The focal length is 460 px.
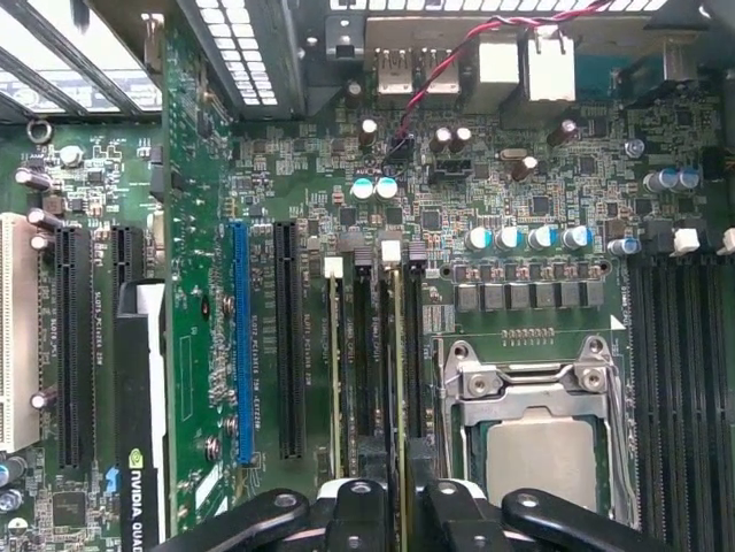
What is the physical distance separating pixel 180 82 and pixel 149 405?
0.082m

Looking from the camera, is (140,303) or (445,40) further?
(445,40)

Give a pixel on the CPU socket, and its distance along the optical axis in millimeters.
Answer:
(540, 450), 176 millimeters

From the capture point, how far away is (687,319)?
0.613 ft

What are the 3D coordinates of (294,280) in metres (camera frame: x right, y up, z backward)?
(-0.027, 0.001, -0.171)

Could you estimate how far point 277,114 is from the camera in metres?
0.179

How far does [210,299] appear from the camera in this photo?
0.138m

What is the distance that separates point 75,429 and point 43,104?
0.120m

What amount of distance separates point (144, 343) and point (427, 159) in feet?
0.414

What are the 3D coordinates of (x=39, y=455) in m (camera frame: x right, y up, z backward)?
(-0.125, -0.066, -0.173)

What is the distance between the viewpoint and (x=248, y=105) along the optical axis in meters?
0.168

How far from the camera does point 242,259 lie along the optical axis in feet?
0.564

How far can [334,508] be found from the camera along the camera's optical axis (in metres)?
0.098

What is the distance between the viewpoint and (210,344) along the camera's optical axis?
0.447 ft

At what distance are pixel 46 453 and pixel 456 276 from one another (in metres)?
0.174

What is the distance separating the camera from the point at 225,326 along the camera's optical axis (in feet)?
0.507

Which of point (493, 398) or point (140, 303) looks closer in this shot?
point (140, 303)

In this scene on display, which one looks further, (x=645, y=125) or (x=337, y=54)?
(x=645, y=125)
